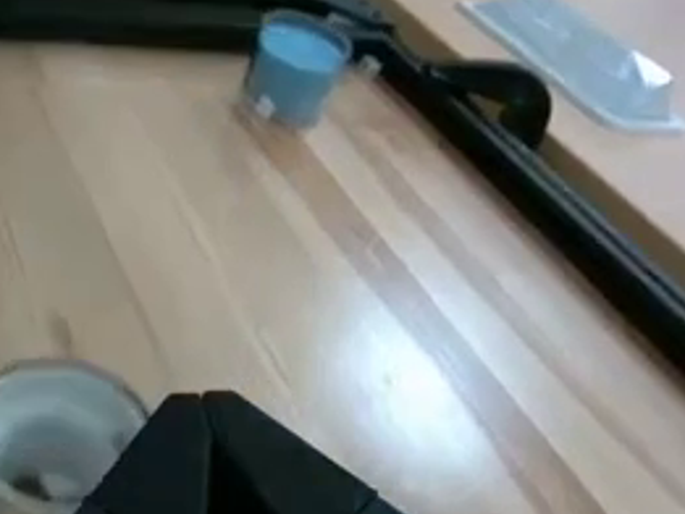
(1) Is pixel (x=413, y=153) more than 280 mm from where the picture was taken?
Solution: Yes.
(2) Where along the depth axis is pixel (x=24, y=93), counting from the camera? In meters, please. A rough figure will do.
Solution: 0.40 m.
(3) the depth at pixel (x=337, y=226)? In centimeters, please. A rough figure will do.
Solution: 41 cm.
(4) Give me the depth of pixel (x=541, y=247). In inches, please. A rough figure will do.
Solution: 19 in.
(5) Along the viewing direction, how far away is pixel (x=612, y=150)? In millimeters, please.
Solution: 586 mm.
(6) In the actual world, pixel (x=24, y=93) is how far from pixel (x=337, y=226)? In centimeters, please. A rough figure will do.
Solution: 17 cm.
